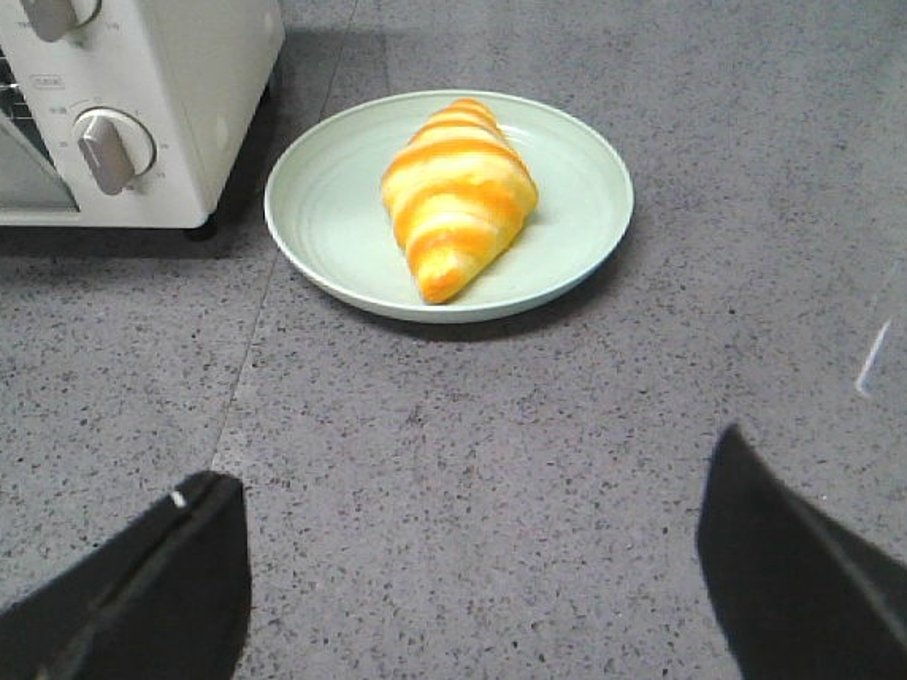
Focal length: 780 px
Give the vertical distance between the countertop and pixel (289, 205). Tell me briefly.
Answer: Measured up from the countertop, pixel (289, 205) is at 17 mm.
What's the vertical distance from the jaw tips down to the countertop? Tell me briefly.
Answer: The fingertips are 173 mm off the countertop.
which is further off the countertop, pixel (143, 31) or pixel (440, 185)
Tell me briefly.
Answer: Of pixel (143, 31) and pixel (440, 185), pixel (143, 31) is higher.
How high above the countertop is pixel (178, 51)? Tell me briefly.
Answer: Measured up from the countertop, pixel (178, 51) is at 112 mm.
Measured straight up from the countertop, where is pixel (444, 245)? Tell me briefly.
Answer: Measured up from the countertop, pixel (444, 245) is at 31 mm.
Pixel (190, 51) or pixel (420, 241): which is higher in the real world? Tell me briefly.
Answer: The one that's higher is pixel (190, 51).
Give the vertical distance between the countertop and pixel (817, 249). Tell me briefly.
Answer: Measured up from the countertop, pixel (817, 249) is at 0 mm.
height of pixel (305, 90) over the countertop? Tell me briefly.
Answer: Relative to the countertop, the height of pixel (305, 90) is 0 mm.
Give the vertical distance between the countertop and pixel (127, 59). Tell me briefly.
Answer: Measured up from the countertop, pixel (127, 59) is at 121 mm.
